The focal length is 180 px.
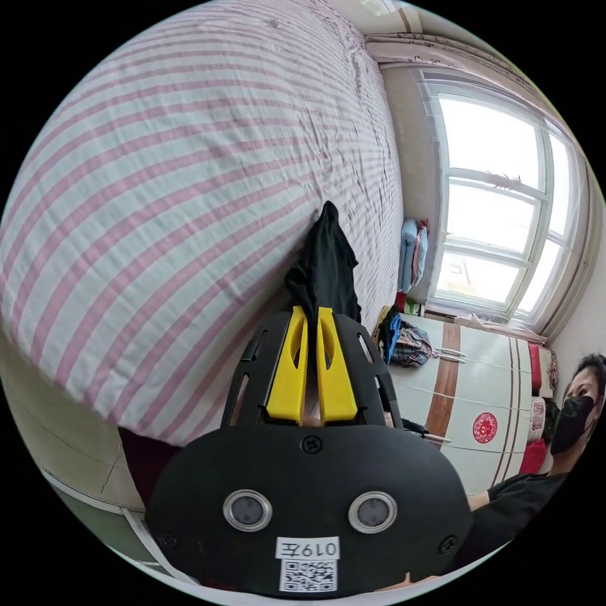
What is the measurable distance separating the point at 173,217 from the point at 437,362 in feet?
7.898

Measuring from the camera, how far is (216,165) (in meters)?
0.159

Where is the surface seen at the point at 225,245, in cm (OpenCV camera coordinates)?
(-9.8, -7.5, 20.2)

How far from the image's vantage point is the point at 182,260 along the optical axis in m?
0.160

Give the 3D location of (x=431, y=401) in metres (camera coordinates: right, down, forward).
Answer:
(1.333, 1.005, 1.429)

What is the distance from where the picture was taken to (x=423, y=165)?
1143 millimetres

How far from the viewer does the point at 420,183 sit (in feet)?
4.248

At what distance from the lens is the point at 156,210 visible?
0.122 metres

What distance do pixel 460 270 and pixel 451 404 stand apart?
1.906 metres

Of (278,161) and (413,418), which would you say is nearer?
(278,161)

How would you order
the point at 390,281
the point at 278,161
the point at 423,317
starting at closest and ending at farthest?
the point at 278,161, the point at 390,281, the point at 423,317

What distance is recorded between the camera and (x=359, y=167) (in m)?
0.498

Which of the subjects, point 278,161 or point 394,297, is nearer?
point 278,161

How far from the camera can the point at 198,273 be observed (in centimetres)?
17.9

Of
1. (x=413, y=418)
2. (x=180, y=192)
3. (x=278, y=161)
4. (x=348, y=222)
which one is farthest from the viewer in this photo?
(x=413, y=418)

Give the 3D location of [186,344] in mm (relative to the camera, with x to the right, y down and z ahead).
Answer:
(-137, 45, 177)

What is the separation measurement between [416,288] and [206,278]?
265.6cm

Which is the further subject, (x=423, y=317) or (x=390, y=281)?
(x=423, y=317)

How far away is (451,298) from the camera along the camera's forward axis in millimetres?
2288

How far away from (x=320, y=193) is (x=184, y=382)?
0.425 metres

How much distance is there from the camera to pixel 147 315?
0.442ft

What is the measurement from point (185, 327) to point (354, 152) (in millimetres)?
671

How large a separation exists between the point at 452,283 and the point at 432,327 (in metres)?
0.967
